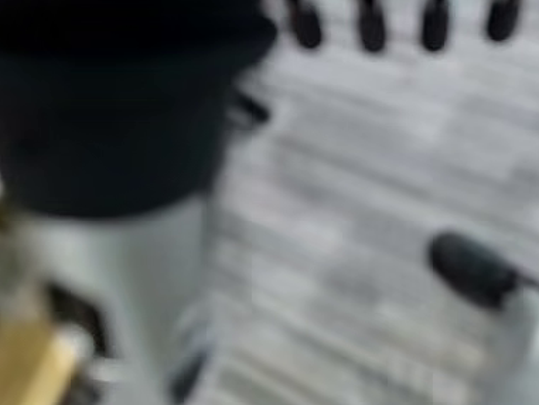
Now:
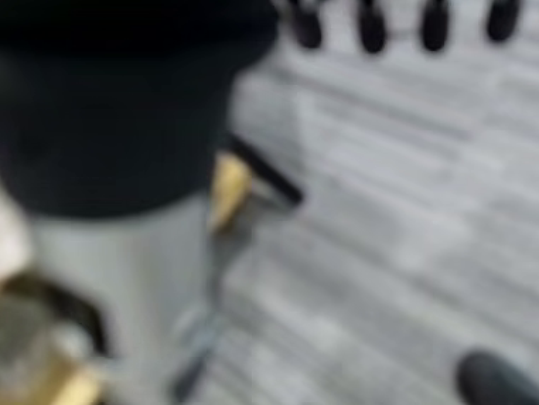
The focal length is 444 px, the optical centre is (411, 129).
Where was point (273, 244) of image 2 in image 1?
[249, 161]
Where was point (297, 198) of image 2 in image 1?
[267, 117]
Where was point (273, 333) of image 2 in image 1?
[260, 240]
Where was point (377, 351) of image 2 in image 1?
[356, 243]
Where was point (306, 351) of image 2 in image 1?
[292, 250]
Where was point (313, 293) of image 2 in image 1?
[292, 201]
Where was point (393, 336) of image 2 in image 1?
[370, 228]
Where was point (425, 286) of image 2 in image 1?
[394, 184]
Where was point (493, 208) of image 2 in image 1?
[452, 108]
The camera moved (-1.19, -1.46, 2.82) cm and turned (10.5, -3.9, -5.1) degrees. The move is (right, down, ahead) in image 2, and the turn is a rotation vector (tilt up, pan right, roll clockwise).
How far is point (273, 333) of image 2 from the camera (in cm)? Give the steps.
Match in image 1: (260, 240)
Lens distortion: small
Without the rotation = (260, 240) rotated by (-10.5, 3.9, 5.1) degrees = (272, 314)
Parallax in y = 314 - 333 = -19 px
Pixels from centre = 314 - 129 = 185 px
Depth = (focal length * move down - pixels from centre * move ahead) / parallax = (444 * (-1.46) - 185 * 2.82) / (-19) = (-648.24 - 521.7) / (-19) = -1169.94 / (-19) = 61.6 cm
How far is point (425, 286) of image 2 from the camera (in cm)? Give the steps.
Match in image 1: (394, 184)
Lens distortion: small
Without the rotation = (394, 184) rotated by (-10.5, 3.9, 5.1) degrees = (415, 269)
Parallax in y = 269 - 286 = -17 px
Pixels from centre = 269 - 129 = 140 px
Depth = (focal length * move down - pixels from centre * move ahead) / parallax = (444 * (-1.46) - 140 * 2.82) / (-17) = (-648.24 - 394.8) / (-17) = -1043.04 / (-17) = 61.4 cm
